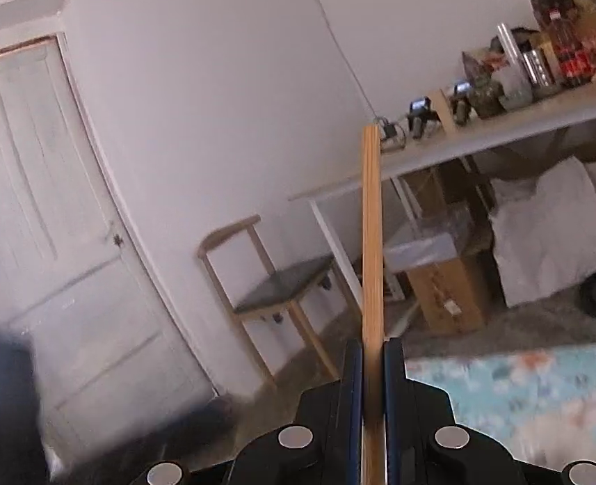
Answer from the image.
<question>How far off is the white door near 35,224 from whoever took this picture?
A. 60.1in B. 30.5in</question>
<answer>A.</answer>
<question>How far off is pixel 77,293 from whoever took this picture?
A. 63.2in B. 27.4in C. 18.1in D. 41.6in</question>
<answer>A.</answer>
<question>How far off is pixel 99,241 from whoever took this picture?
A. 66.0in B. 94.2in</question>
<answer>A.</answer>
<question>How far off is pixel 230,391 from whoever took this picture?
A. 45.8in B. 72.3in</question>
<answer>B.</answer>
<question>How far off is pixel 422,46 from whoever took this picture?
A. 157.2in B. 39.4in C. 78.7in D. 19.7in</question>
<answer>C.</answer>
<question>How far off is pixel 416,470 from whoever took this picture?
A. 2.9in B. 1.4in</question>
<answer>A.</answer>
